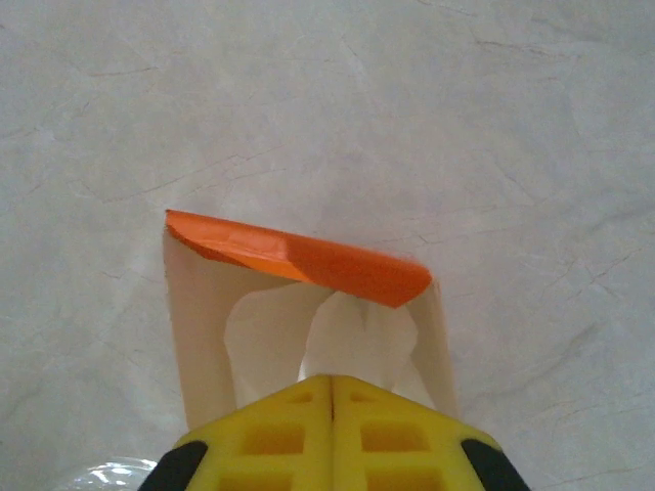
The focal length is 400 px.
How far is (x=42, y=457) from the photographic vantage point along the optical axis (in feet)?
0.656

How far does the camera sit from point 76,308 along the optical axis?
0.671 ft

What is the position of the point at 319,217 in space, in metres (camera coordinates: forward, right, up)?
(0.205, -0.001, 0.015)

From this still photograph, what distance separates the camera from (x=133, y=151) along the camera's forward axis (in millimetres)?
209

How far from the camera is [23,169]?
210 mm

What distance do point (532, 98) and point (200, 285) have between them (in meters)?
0.197

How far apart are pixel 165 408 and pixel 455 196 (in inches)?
7.14

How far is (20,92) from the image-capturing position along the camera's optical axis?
0.698 feet

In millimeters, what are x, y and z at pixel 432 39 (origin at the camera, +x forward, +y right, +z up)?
(210, 58, 109)

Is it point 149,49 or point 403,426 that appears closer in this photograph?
point 403,426

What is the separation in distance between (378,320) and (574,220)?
0.112 metres

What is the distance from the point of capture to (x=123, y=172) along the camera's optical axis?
0.685 feet

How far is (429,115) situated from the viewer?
0.207 m

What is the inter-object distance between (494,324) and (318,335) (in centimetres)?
8.8

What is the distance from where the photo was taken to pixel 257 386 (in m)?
0.200

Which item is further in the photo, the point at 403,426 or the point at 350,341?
the point at 350,341

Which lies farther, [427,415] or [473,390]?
[473,390]
